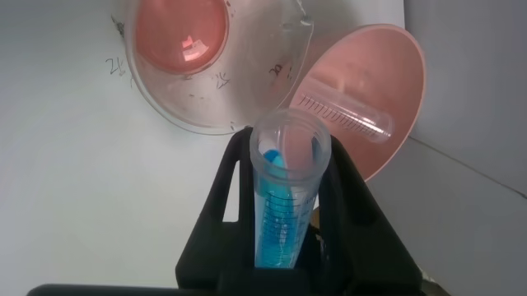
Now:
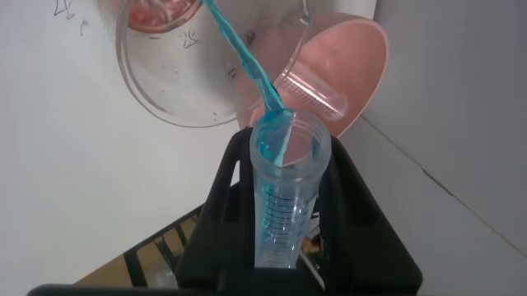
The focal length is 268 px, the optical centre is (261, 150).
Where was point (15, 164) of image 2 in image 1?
[82, 204]
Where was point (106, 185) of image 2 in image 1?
[159, 227]
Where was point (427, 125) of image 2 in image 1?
[502, 135]
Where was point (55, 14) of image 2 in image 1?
[111, 73]
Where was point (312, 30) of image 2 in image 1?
[327, 44]
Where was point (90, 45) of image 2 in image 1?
[138, 94]
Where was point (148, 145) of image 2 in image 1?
[194, 185]
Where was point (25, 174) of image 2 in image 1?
[90, 215]
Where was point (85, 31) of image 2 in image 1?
[133, 83]
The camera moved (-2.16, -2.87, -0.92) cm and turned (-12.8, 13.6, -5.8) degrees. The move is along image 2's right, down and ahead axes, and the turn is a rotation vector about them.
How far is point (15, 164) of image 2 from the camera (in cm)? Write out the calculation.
Match in image 1: (82, 204)
Lens distortion: small
Corrected for the turn = (82, 204) rotated by (12.8, -13.6, 5.8) degrees = (-29, 123)
Parallax in x = -29 - 15 = -44 px
Pixels from centre = -29 - 261 = -290 px
Depth = (focal length × move right - pixels from centre × move ahead) / parallax = (268 × (-2.16) - (-290) × (-0.92)) / (-44) = (-578.88 - 266.8) / (-44) = -845.68 / (-44) = 19.2 cm
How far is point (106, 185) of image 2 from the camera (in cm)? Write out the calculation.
Match in image 1: (159, 227)
Lens distortion: small
Corrected for the turn = (159, 227) rotated by (12.8, -13.6, 5.8) degrees = (78, 156)
Parallax in y = 156 - 185 = -29 px
Pixels from centre = 156 - 150 = 6 px
Depth = (focal length × move down - pixels from centre × move ahead) / parallax = (268 × (-2.87) - 6 × (-0.92)) / (-29) = (-769.16 - (-5.52)) / (-29) = -763.64 / (-29) = 26.3 cm
